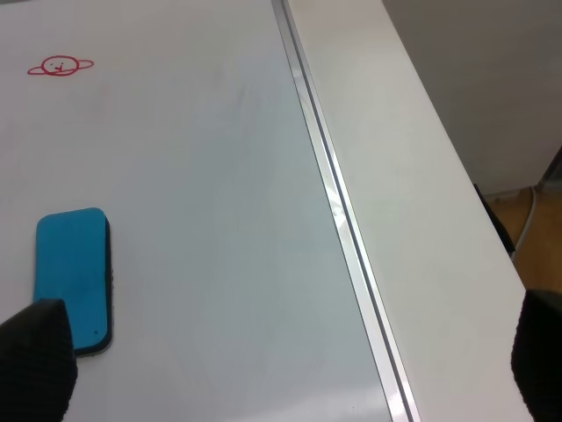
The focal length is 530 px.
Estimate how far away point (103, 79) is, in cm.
56.4
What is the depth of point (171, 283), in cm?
40.7
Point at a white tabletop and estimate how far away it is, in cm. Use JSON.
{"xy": [421, 176], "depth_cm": 46.8}
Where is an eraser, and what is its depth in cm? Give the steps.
Location: (73, 277)
Endpoints: (34, 282), (111, 282)
Size in pixels = 111 − 34 = 77 px
Real size ≈ 5.6 cm
Depth = focal length × real size ÷ size in pixels = 530 × 5.6 ÷ 77 = 38.5 cm
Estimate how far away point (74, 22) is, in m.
0.634
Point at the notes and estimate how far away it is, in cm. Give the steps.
Location: (58, 66)
Endpoints: (39, 65), (92, 65)
Size in pixels = 92 − 39 = 53 px
Real size ≈ 5.8 cm
Depth = focal length × real size ÷ size in pixels = 530 × 5.8 ÷ 53 = 58.0 cm
